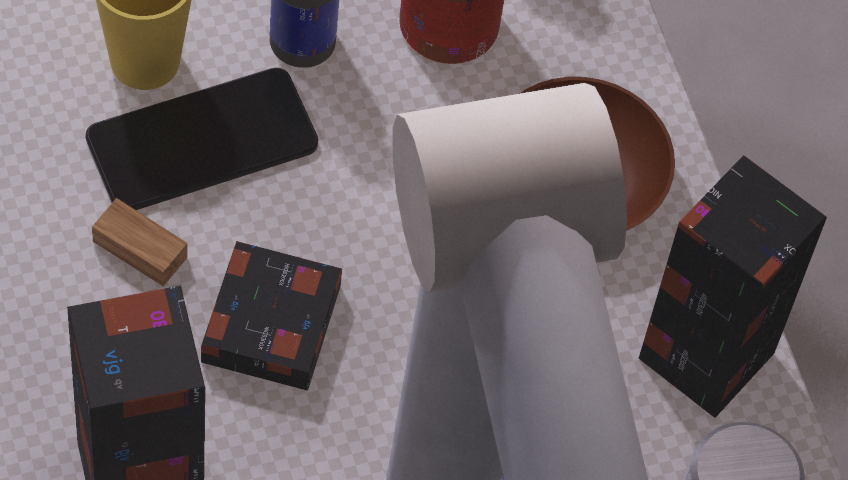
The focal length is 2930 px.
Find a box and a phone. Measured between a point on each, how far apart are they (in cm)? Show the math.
Box: at (271, 315), depth ≈ 199.9 cm
Phone: at (202, 139), depth ≈ 208.4 cm
Gap in the image plane ≈ 13.4 cm
Depth gap = 208.4 - 199.9 = 8.5 cm
Distance = sqrt(gap in the image plane^2 + depth gap^2) = sqrt(13.4^2 + 8.5^2) = 15.9 cm
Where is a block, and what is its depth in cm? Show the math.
Pixel: (139, 242)
Opposite edges: (100, 216), (178, 266)
Apparent size = sqrt((178 - 100)^2 + (266 - 216)^2) = 93 px
Physical size ≈ 6.5 cm
Depth = focal length * physical size / apparent size = 2930 * 6.5 / 93 = 204.8 cm
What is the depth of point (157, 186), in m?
2.063
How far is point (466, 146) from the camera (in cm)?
130.7
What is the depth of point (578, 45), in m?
2.156
